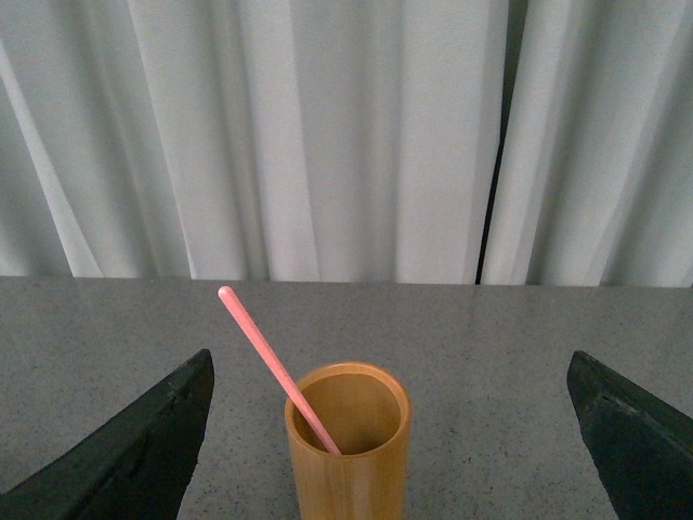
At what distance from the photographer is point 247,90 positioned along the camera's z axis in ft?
1.80

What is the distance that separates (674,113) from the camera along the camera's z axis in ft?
1.74

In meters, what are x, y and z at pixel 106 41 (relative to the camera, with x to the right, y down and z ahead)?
(-0.304, -0.284, 0.540)

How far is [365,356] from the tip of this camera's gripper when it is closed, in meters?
0.42

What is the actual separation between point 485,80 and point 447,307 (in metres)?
0.29

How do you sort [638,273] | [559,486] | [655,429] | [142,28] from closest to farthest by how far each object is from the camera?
1. [655,429]
2. [559,486]
3. [142,28]
4. [638,273]

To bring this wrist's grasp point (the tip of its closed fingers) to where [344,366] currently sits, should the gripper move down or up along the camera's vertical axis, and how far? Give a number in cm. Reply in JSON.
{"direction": "down", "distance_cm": 4.9}

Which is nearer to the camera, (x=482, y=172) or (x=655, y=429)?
(x=655, y=429)

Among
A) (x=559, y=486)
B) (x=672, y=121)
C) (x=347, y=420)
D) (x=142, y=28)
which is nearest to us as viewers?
(x=347, y=420)

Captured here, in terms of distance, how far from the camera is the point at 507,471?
37.6 cm

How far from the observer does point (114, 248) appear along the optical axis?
0.66 m

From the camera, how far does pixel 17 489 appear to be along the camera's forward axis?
6.1 cm

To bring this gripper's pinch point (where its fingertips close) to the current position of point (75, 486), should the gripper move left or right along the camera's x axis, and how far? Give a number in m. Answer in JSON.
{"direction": "left", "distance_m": 0.047}

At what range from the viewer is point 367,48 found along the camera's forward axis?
0.52 m

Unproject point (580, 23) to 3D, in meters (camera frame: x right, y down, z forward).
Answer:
(0.263, -0.273, 0.480)

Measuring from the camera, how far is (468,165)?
0.55 metres

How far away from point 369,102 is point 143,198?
380mm

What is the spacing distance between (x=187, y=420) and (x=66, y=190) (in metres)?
0.63

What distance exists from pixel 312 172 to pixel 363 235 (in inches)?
5.27

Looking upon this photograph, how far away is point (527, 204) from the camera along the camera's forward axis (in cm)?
57.8

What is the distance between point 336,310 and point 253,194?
0.691 ft

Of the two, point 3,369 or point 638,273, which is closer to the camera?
point 3,369

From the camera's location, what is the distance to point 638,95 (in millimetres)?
495

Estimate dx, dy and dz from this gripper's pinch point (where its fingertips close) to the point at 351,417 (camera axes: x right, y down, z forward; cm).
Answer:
(-0.5, 9.4, 23.1)

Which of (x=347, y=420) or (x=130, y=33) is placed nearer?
(x=347, y=420)

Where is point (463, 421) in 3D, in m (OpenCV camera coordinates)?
(0.116, 0.154, 0.425)

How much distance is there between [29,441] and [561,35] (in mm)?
684
